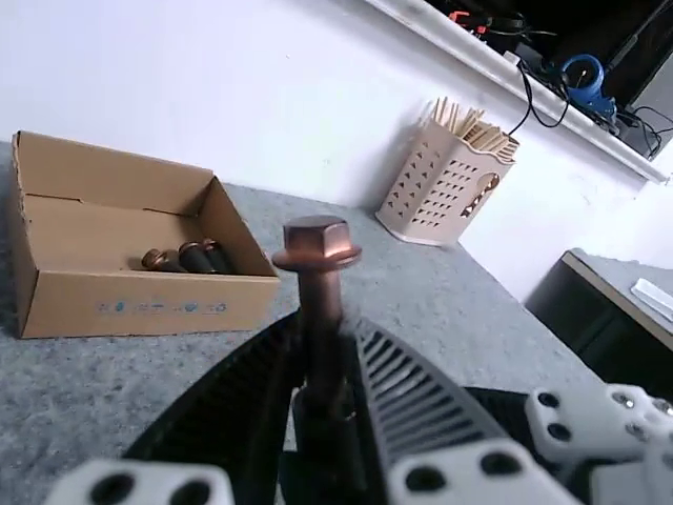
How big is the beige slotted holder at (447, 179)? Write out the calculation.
Real span ≈ 15.6 cm
Edge pixels: (414, 242), (467, 145)
Span in the image = √((467 - 414)² + (242 - 145)²) = 111 px
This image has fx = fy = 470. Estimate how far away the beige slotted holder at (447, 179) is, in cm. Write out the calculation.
Depth = focal length · real span / span in the image = 470 · 15.6 / 111 = 66.1 cm
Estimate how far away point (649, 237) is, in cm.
142.7
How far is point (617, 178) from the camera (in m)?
1.07
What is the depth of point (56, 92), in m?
0.40
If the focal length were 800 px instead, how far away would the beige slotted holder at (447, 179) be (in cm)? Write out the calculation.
Depth = focal length · real span / span in the image = 800 · 15.6 / 111 = 112.4 cm
